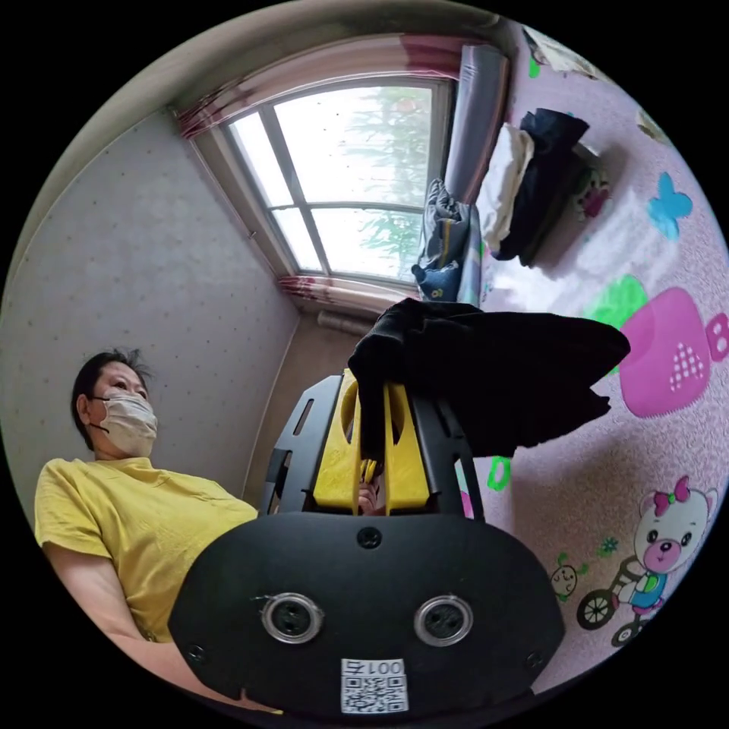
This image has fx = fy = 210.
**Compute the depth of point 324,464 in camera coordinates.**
69 mm

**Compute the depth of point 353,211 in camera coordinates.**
1791 mm

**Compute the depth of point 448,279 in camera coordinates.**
1130 mm

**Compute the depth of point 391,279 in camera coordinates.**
2554 mm

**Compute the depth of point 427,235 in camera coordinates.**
1204 mm

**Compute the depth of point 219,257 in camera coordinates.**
1725 mm

